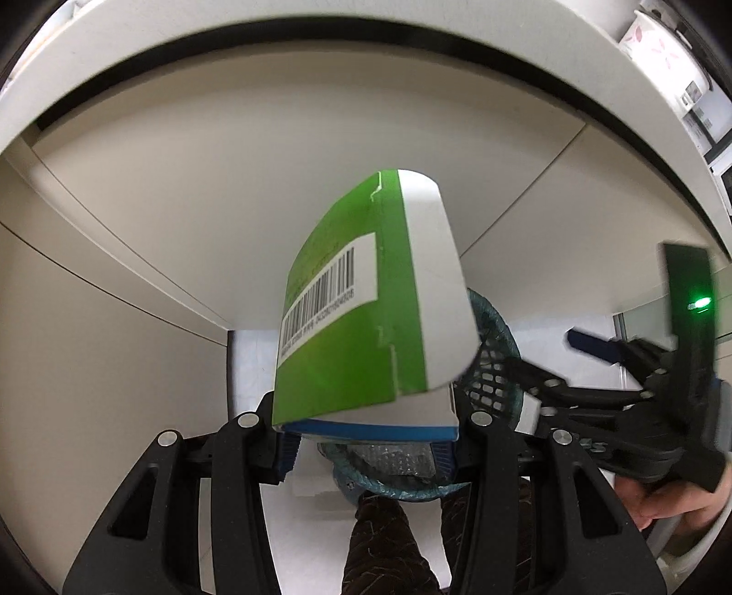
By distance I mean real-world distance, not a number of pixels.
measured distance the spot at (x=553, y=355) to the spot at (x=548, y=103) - 42 inches
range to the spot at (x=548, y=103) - 5 inches
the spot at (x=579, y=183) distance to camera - 7 inches
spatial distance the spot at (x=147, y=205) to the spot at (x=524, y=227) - 15 inches
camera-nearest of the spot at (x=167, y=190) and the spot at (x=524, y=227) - the spot at (x=167, y=190)
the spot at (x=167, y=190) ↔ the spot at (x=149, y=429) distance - 14 inches
